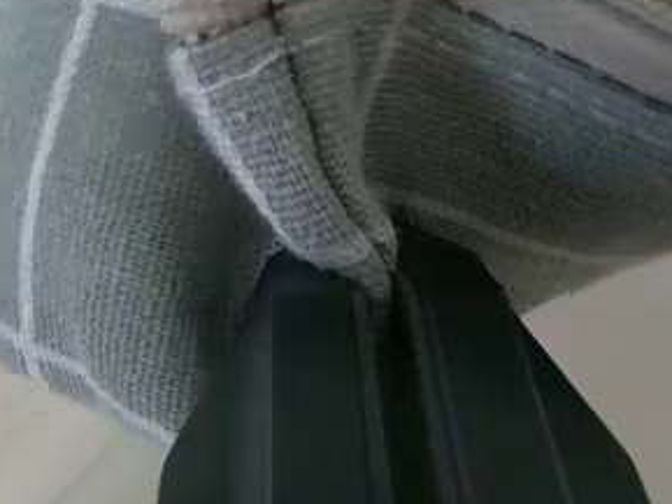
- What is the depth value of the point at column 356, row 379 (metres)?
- Its depth is about 0.067 m.
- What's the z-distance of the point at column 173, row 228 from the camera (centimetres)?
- 8.7 cm or so.
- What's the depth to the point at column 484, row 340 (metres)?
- Roughly 0.071 m.
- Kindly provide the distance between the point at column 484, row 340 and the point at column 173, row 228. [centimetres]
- Looks like 3.2 cm.
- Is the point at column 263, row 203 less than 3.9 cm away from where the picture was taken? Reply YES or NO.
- NO.
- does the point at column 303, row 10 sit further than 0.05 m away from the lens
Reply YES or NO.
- YES.
